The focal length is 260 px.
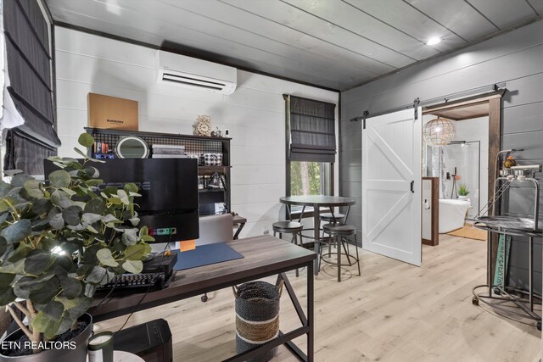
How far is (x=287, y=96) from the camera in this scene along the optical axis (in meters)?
4.01

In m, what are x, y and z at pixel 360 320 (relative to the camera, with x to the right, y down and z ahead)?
(0.77, 1.21, 2.20)

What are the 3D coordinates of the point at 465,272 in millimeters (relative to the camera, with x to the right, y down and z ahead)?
(2421, 1144, 3188)

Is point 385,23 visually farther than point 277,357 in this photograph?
Yes

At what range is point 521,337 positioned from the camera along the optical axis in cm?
197

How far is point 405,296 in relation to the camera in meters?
2.62

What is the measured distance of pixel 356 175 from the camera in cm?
434

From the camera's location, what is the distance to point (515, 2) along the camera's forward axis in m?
2.28

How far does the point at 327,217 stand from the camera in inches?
149

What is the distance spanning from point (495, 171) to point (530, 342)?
158 cm

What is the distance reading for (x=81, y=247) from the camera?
72 cm

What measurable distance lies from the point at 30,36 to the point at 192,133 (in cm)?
167

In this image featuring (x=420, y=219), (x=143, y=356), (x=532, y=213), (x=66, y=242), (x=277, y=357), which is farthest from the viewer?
(x=420, y=219)

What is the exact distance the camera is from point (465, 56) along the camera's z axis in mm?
2988

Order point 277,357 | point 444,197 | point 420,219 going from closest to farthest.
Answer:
1. point 277,357
2. point 420,219
3. point 444,197

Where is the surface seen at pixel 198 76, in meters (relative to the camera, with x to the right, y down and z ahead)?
(-0.88, -1.27, 3.10)

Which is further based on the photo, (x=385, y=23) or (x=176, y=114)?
(x=176, y=114)

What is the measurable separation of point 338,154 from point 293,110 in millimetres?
1209

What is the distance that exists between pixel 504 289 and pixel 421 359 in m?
1.55

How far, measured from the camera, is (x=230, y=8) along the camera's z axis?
2.32 metres

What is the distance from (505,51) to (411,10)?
1.21m

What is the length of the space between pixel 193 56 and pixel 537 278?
4420 mm

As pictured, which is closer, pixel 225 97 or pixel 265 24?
pixel 265 24
